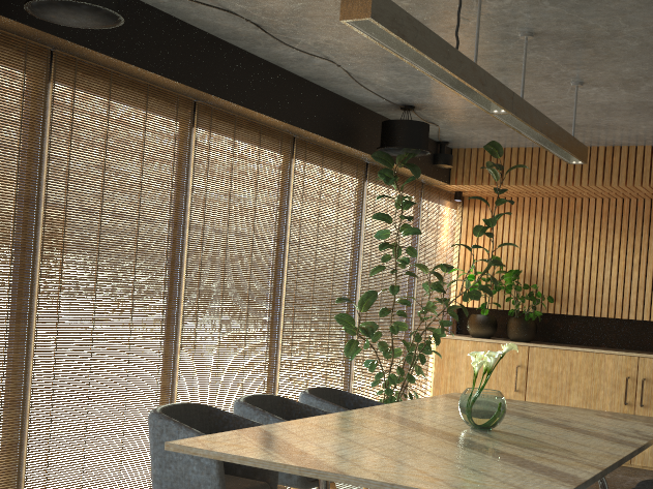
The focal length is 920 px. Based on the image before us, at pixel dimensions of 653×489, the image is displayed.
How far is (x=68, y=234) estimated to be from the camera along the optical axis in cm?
582

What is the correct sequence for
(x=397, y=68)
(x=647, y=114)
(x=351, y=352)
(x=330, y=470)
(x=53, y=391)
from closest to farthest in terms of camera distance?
(x=330, y=470), (x=53, y=391), (x=397, y=68), (x=647, y=114), (x=351, y=352)

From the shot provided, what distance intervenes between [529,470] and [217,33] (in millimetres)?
3889

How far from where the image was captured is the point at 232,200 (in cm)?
740

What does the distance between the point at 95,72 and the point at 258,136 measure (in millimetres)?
1954

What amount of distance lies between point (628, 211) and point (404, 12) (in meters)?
7.48

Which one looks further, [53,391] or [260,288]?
[260,288]

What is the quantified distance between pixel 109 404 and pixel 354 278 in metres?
3.80

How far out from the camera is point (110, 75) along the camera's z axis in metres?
6.11

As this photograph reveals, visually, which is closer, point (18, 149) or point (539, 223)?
point (18, 149)

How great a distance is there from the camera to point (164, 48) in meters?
6.21

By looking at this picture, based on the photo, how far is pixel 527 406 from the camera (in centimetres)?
708

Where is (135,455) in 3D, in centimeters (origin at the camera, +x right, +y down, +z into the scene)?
(-136, 150, 644)

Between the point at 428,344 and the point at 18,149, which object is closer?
the point at 18,149

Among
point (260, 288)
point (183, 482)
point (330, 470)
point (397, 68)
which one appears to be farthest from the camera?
point (260, 288)

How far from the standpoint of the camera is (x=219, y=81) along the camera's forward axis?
6.79m

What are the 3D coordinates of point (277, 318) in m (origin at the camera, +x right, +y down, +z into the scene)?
(-0.43, 0.66, 8.08)

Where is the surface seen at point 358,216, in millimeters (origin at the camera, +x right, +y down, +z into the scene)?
(325, -281, 9373)

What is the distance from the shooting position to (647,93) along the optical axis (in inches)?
297

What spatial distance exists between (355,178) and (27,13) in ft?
15.1

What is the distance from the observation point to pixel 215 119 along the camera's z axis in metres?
7.16

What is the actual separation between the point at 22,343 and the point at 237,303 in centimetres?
230

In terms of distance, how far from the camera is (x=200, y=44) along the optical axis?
6561 millimetres
